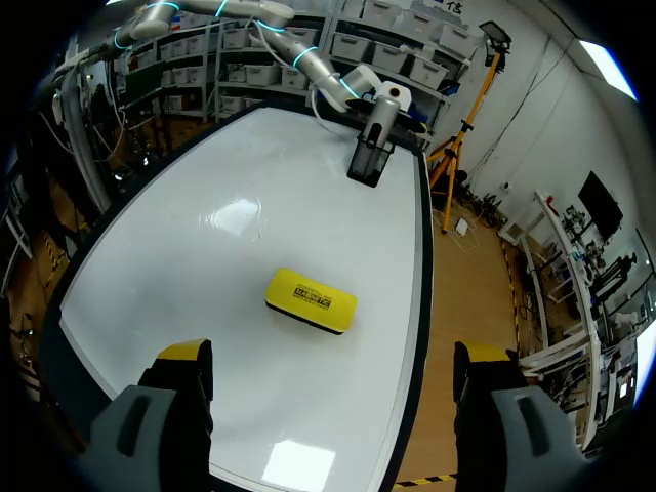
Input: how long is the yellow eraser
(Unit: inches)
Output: 4.3 inches
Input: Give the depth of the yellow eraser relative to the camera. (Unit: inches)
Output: 10.0 inches
